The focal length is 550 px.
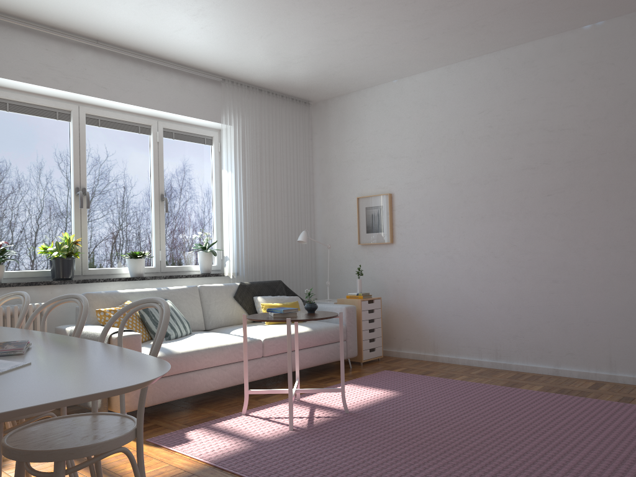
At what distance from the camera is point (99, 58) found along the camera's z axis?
182 inches

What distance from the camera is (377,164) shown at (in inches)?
234

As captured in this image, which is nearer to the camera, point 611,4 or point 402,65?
point 611,4

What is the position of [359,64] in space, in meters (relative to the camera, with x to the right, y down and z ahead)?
(0.40, -1.76, 5.29)

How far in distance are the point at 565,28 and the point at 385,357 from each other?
3.48 m

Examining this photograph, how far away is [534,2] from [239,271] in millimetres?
3493

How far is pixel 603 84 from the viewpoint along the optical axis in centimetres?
445

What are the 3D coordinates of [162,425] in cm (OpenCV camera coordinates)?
(-101, 115, 356)

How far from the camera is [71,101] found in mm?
4666

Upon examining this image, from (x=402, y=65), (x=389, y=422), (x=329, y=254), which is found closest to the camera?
(x=389, y=422)

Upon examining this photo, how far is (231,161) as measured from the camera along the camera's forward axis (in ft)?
18.2

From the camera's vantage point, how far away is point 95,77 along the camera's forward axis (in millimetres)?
4603

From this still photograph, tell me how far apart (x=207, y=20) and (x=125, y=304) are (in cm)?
228

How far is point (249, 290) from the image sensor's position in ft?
17.3

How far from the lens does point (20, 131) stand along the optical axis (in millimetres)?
4385

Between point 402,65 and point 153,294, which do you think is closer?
point 153,294

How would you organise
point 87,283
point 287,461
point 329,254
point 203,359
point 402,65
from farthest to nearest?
point 329,254, point 402,65, point 87,283, point 203,359, point 287,461

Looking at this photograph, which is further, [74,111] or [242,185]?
[242,185]

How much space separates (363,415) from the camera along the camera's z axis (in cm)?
363

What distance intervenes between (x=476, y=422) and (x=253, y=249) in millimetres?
3041

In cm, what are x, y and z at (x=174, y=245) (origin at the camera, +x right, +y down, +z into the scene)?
(-141, -3, 541)

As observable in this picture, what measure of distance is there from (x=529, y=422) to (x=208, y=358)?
2177 mm

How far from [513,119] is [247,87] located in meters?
2.67
